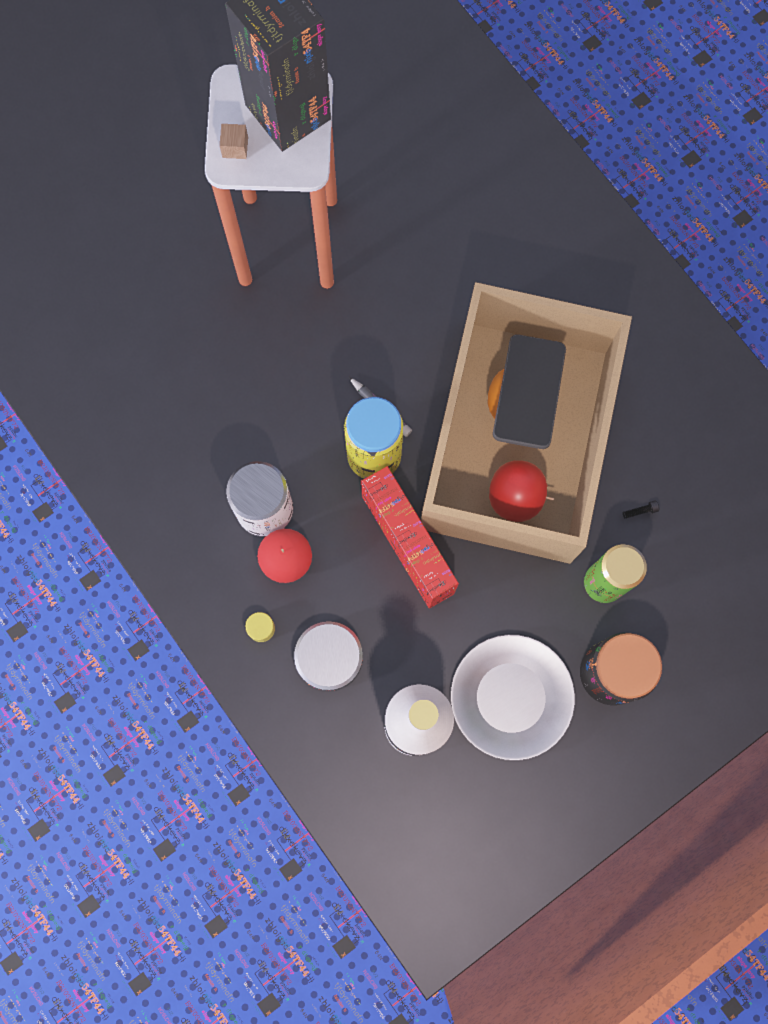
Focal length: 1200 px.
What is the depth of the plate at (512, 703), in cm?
148.1
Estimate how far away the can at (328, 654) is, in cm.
148.2
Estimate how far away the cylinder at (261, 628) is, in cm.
158.6
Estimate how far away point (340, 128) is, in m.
1.687
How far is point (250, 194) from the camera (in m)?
1.638
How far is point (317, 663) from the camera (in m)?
1.497
